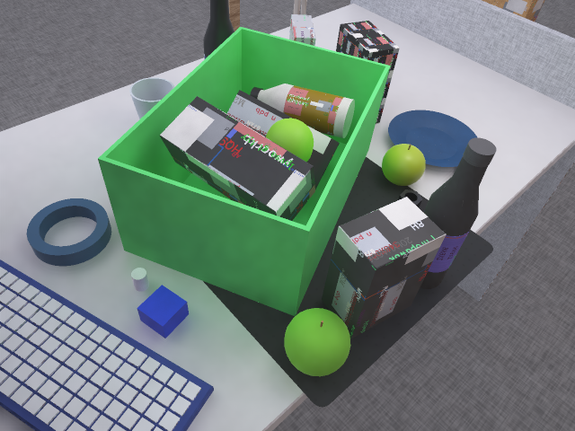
Input: For this photo, is the cap at [140, 279] or the bottle at [310, 107] closer to the camera?
Output: the cap
Input: What depth does the camera see the point at [256, 290] at? I need it in cm. No need to be exact. Don't use digits.
Output: sixty centimetres
Input: Could you estimate how far the box at [239, 161] is from the camera? I need it in cm. No need to be exact. Don't use digits.
Output: fifty-six centimetres
Input: Farther one, the point at [341, 151] or the point at [560, 107]?
Output: the point at [560, 107]
